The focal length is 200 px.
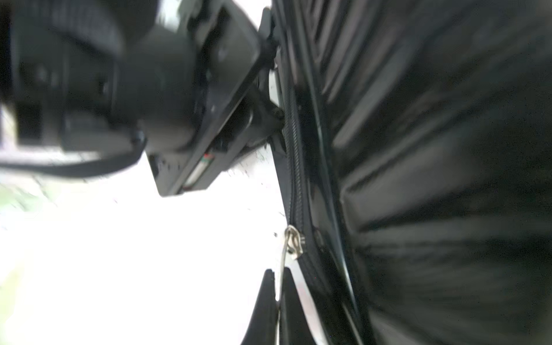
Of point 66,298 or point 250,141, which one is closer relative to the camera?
point 250,141

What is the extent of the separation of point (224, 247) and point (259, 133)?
133 mm

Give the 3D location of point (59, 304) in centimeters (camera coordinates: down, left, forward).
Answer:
(11.1, 19.5, 17.4)

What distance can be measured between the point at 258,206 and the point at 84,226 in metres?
0.18

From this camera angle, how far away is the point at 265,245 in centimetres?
20.3

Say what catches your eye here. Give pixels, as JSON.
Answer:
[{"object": "zipper track", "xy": [293, 167]}]

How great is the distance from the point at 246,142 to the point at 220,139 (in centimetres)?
1.4

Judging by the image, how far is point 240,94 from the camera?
0.09 meters

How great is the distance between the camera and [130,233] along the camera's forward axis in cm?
19.8

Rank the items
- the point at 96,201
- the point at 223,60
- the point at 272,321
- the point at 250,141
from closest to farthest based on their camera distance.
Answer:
1. the point at 272,321
2. the point at 223,60
3. the point at 250,141
4. the point at 96,201

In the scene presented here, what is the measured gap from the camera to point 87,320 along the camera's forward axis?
0.562 feet

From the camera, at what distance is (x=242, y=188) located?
222mm

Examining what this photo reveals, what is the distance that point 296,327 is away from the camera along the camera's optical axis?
0.204 ft

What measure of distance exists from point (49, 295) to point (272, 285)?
0.23 m

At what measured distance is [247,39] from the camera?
0.273 feet

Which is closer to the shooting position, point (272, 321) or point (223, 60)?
point (272, 321)

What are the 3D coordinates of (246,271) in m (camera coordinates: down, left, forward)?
(0.091, 0.029, 0.194)

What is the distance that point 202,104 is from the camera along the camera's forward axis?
0.09 meters
